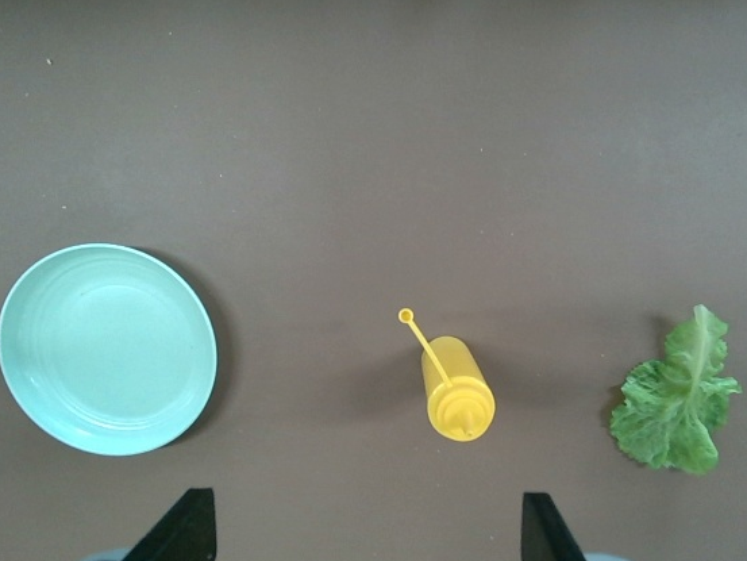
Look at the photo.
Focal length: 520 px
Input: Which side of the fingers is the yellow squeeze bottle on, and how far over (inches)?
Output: 1.9 right
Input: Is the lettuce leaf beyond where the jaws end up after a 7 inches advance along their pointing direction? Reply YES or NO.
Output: YES
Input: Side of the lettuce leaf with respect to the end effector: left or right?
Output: right
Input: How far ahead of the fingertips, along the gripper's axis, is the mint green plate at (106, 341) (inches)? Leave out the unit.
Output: 13.1
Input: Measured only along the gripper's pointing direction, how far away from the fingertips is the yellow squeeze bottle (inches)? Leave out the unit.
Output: 7.5
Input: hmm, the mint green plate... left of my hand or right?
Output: left
